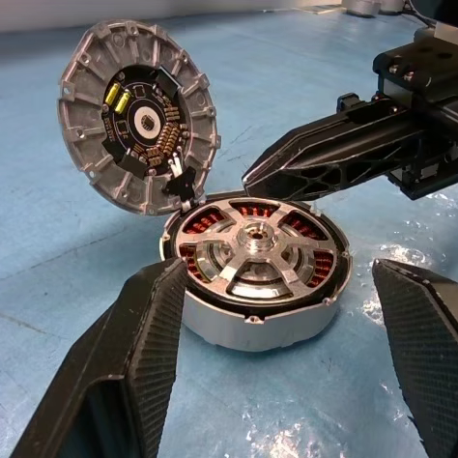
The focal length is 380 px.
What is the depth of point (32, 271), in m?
0.201
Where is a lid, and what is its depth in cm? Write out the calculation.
Pixel: (136, 110)
Edge pixels: (121, 20), (154, 214)
Apparent size = √((154 - 121)² + (214 - 20)²) = 197 px
Physical size ≈ 8.8 cm
Distance = focal length × physical size / apparent size = 380 × 8.8 / 197 = 17.0 cm
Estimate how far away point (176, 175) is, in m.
0.199
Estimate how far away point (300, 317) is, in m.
0.161
